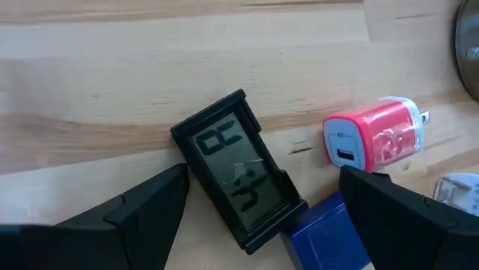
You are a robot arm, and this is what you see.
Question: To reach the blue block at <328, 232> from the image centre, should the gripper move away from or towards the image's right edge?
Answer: Towards.

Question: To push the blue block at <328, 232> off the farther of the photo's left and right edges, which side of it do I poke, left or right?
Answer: Right.

